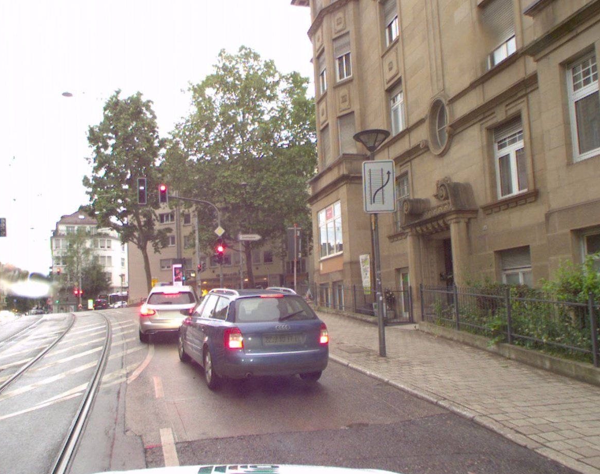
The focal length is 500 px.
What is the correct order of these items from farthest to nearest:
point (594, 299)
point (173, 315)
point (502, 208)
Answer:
1. point (502, 208)
2. point (173, 315)
3. point (594, 299)

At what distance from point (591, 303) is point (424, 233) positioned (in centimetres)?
853

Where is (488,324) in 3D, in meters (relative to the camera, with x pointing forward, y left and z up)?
(9.80, -3.44, -1.65)

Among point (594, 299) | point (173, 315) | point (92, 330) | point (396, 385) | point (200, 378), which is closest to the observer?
point (200, 378)

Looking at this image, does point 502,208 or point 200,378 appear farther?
point 502,208

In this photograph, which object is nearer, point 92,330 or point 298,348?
point 298,348

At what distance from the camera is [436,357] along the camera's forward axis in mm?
9259

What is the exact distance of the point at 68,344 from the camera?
40.0 feet

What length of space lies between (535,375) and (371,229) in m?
12.6

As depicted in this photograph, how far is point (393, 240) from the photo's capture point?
1852cm

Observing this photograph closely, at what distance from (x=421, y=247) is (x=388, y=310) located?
2.85m

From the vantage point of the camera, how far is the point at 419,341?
11191 mm

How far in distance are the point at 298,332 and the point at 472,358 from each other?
388 cm

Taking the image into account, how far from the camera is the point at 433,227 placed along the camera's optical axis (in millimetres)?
15265

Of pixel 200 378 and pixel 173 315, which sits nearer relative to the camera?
pixel 200 378

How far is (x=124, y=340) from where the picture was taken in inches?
496

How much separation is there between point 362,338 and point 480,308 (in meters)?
2.70

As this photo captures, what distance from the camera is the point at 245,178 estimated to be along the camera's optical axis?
45861mm

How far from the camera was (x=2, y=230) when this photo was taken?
31380 millimetres

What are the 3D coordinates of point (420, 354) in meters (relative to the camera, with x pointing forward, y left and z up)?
(9.69, -2.20, -2.21)

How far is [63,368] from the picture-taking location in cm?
868

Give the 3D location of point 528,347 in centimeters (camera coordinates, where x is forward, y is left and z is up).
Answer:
(869, -367, -183)

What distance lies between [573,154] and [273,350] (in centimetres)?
723
